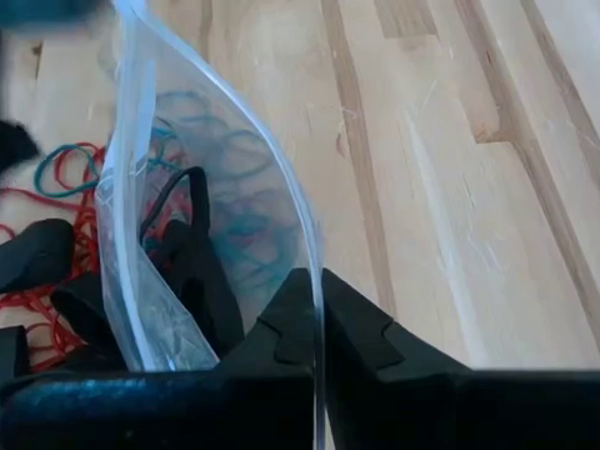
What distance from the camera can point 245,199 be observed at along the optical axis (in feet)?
0.831

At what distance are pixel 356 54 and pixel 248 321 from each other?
21.5cm

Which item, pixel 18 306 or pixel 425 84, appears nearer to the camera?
pixel 18 306

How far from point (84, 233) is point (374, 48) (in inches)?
9.71

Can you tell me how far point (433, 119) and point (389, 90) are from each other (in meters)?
0.038

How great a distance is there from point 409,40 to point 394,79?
0.042 metres

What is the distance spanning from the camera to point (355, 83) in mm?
299

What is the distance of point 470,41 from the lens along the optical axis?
1.055ft

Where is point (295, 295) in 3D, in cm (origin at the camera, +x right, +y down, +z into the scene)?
(-0.1, 1.5, 8.6)

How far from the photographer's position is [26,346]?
20.5 centimetres

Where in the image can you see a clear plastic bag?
(203, 188)

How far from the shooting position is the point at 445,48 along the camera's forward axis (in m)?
0.317

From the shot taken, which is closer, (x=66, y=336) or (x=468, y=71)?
(x=66, y=336)

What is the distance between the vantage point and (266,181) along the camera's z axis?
25.9 cm

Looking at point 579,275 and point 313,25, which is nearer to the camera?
point 579,275

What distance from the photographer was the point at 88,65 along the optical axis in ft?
0.957

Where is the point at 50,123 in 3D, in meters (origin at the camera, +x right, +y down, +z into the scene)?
(-0.175, -0.071, 0.271)

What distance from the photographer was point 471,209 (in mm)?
265
